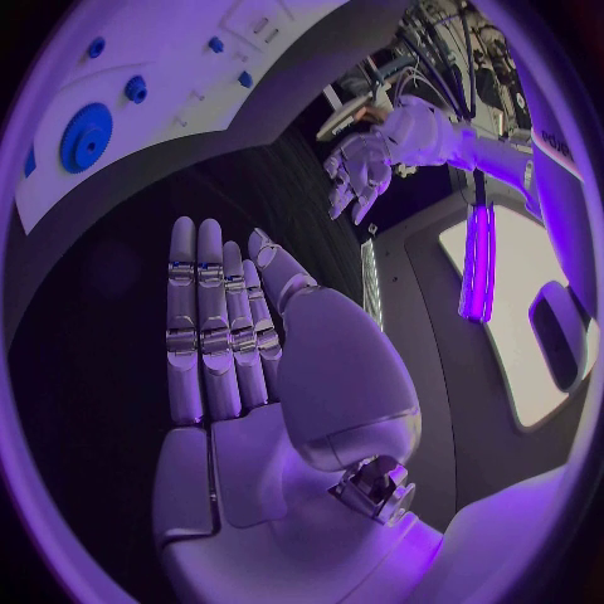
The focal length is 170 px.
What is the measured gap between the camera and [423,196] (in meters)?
2.130

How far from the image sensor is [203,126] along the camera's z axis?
222 mm

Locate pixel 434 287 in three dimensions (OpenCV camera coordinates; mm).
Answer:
(1506, -121, 1502)

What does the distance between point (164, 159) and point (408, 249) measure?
256.2 cm

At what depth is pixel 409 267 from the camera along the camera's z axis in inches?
73.20

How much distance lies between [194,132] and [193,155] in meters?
0.077

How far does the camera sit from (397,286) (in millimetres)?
1836

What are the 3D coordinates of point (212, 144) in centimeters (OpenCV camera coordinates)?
(-20.0, -29.6, 30.5)

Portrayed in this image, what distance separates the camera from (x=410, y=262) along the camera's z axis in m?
1.889

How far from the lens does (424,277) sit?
1.648 meters

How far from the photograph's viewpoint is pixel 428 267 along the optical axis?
167.7cm

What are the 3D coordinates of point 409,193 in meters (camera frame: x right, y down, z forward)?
(1.795, -1.386, 2.161)

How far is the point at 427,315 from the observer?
1422 millimetres

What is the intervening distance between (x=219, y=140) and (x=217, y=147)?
23 mm

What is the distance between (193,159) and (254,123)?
21.1cm

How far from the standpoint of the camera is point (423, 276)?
5.478 ft
